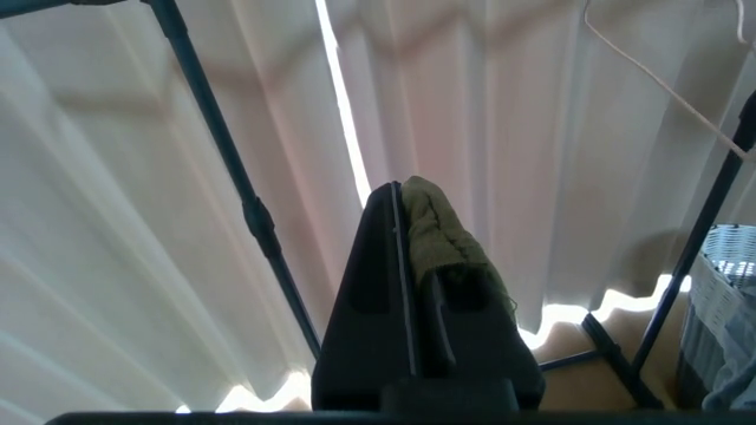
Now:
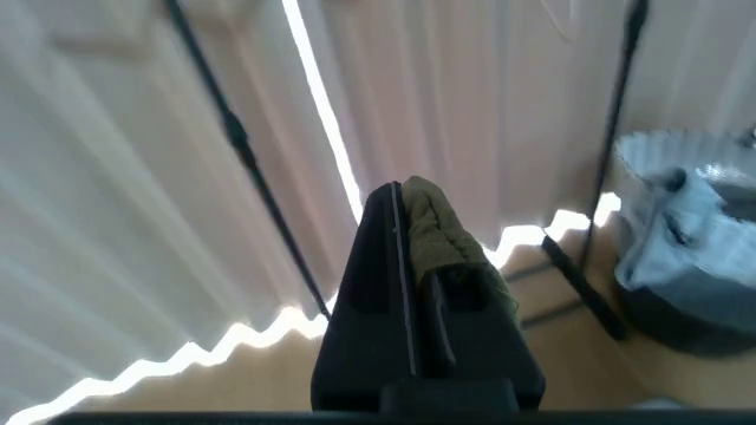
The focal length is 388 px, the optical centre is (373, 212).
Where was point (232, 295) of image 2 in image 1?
[236, 363]
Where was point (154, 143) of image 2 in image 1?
[163, 206]
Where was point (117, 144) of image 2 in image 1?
[121, 206]
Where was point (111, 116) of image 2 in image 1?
[116, 177]
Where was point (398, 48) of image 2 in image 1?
[454, 118]
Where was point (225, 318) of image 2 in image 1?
[224, 381]
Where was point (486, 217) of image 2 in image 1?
[529, 292]
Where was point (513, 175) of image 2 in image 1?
[563, 253]
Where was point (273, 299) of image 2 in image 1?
[280, 364]
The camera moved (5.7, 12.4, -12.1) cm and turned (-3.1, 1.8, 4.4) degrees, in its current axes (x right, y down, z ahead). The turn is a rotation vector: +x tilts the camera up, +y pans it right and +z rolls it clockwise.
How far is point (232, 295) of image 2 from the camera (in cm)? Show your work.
In image 1: (236, 363)
Lens distortion: small
Without the rotation = (236, 363) rotated by (3.1, -1.8, -4.4) degrees = (236, 351)
Shift in y = 351 − 295 = 56 px
Pixels from centre = 351 − 212 = 139 px
Depth = (focal length × move down − pixels from centre × move ahead) ÷ shift = (388 × 12.4 − 139 × (-12.1)) ÷ 56 = (4811.2 − (-1681.9)) ÷ 56 = 6493.1 ÷ 56 = 115.9 cm
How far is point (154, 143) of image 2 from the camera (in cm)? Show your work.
In image 1: (163, 206)
Lens distortion: small
Without the rotation = (163, 206) rotated by (3.1, -1.8, -4.4) degrees = (146, 202)
Shift in y = 202 − 143 = 59 px
Pixels from centre = 202 − 212 = -10 px
Depth = (focal length × move down − pixels from centre × move ahead) ÷ shift = (388 × 12.4 − (-10) × (-12.1)) ÷ 59 = (4811.2 − 121) ÷ 59 = 4690.2 ÷ 59 = 79.5 cm
